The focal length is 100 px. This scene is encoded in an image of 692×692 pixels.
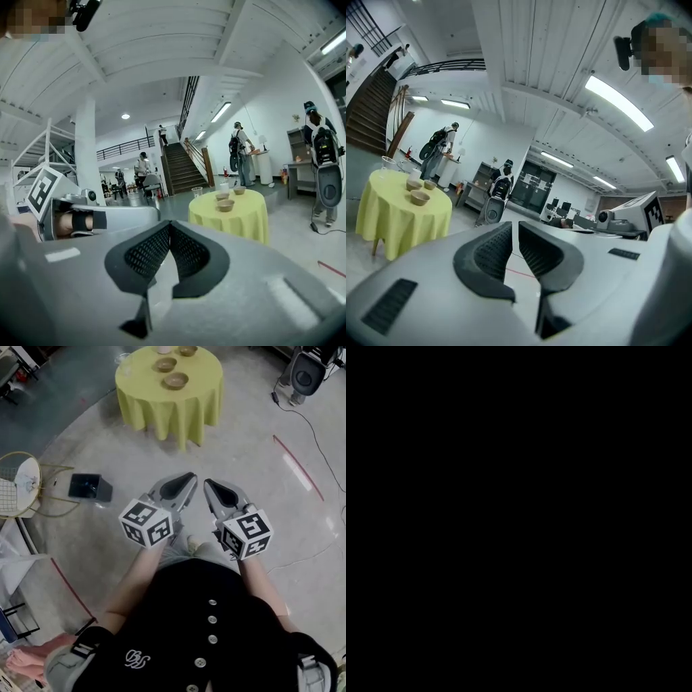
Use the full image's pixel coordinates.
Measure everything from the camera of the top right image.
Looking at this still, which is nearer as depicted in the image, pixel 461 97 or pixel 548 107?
pixel 548 107

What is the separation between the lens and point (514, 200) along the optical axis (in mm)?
4401

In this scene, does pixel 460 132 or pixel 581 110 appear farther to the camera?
pixel 460 132

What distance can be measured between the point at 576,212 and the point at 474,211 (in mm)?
2952

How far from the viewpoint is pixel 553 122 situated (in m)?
2.385

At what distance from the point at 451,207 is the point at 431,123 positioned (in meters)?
4.099

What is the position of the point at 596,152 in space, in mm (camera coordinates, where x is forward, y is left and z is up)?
(2598, -2315, 605)

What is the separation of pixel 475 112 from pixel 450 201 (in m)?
3.337

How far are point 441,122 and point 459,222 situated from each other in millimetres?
3469

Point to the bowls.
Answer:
(420,198)

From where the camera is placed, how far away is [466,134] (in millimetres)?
2819

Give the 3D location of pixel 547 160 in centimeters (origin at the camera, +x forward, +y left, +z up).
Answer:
(416.1, -119.7, 52.0)

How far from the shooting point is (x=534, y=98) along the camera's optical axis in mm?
1679

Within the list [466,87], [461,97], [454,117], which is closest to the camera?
[466,87]

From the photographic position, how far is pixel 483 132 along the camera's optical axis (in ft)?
9.303

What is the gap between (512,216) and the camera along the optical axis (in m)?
3.475

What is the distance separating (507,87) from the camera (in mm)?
1624

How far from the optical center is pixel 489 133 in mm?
2834
